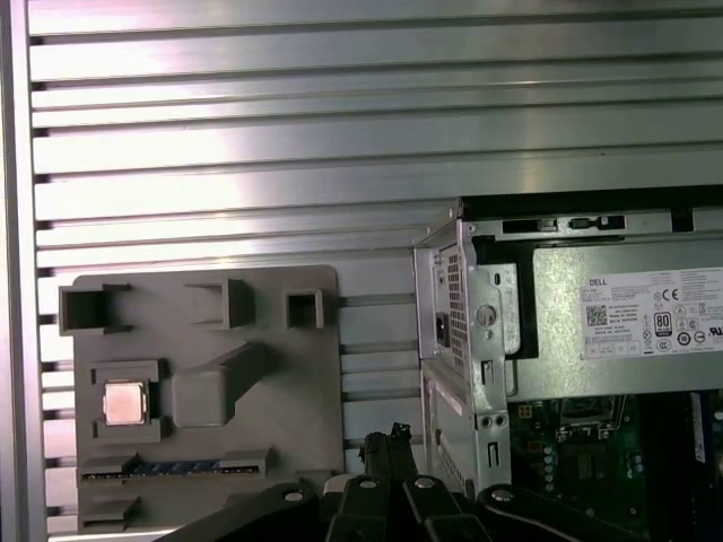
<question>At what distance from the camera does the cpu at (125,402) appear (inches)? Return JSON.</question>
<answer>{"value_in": 14.0}</answer>
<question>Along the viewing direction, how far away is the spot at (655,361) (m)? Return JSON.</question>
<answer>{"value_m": 0.224}</answer>
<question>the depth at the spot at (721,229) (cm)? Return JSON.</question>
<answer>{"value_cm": 21.9}</answer>
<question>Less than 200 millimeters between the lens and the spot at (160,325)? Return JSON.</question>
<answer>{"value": false}</answer>
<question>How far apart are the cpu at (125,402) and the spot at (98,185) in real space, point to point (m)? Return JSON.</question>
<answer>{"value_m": 0.185}</answer>
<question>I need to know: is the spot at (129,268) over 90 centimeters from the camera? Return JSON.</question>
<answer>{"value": false}</answer>
